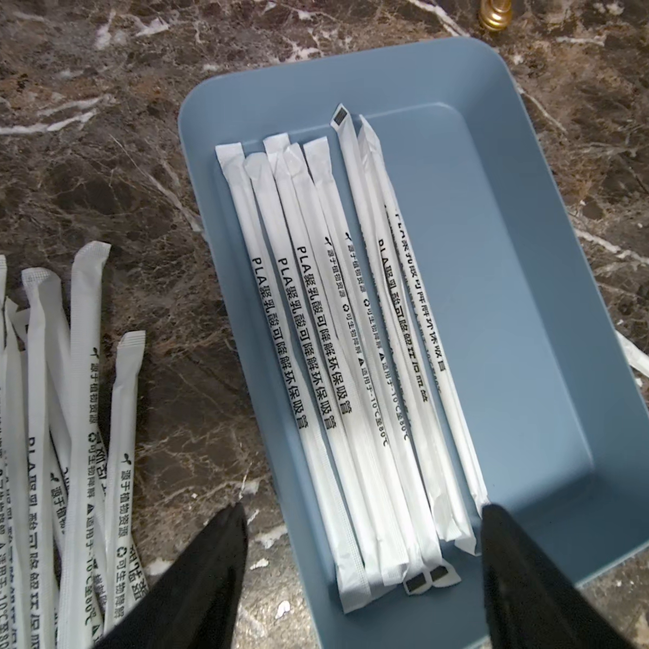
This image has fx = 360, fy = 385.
Q: How far do I shift left or right to line up with the storage box at x=519, y=293?
1) right by 10.5 cm
2) left by 10.5 cm
A: 1
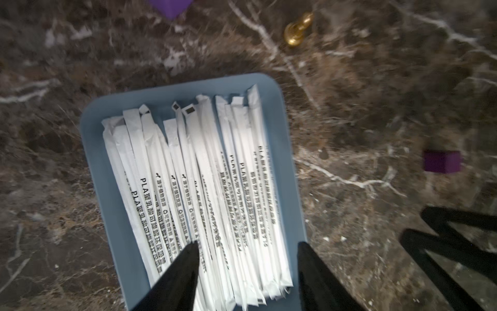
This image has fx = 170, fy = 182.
Q: How far do I shift left or right to line up with the purple cube?
1) right by 29.0 cm
2) left by 29.0 cm
A: 1
